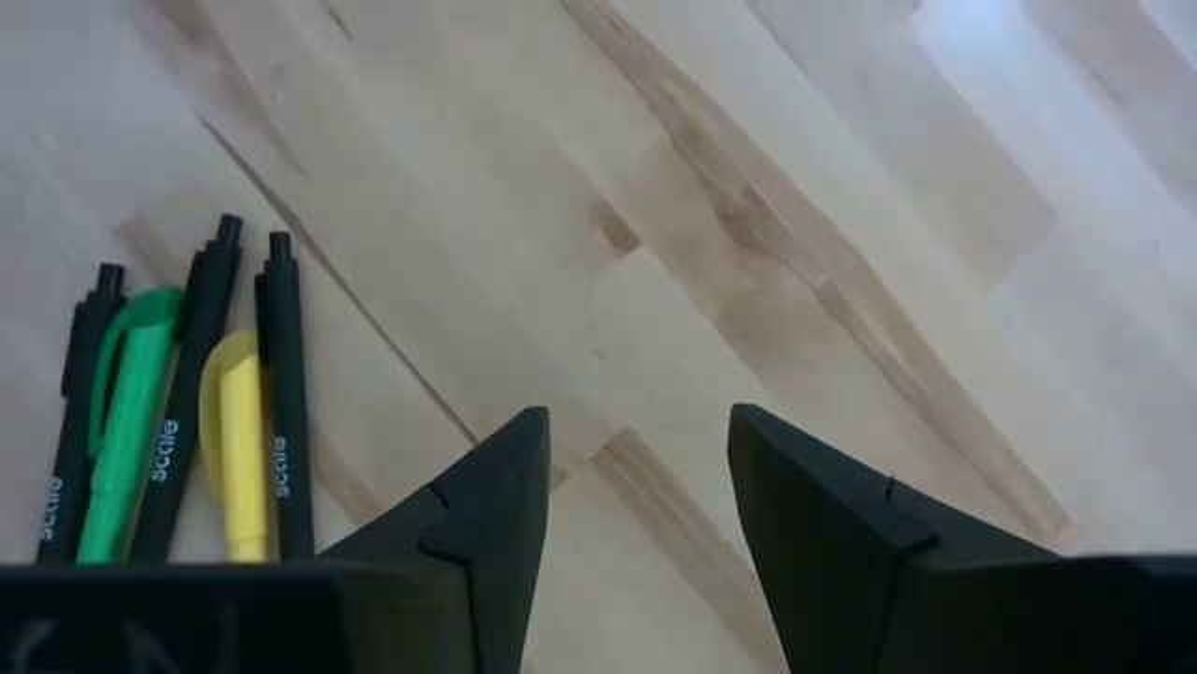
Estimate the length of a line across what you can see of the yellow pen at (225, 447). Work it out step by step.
Physical size ≈ 1.9 cm
Edges: (202, 449), (262, 445)
Size in pixels = sqrt((262 - 202)^2 + (449 - 445)^2) = 60 px
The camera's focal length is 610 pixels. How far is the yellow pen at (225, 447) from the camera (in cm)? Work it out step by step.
Distance from the camera = focal length * physical size / size in pixels = 610 * 1.9 / 60 = 19.3 cm
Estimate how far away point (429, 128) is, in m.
0.207
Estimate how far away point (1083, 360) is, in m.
0.225
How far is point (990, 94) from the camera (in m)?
0.231
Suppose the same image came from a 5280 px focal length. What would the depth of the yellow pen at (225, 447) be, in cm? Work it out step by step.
Distance from the camera = focal length * physical size / size in pixels = 5280 * 1.9 / 60 = 167.2 cm
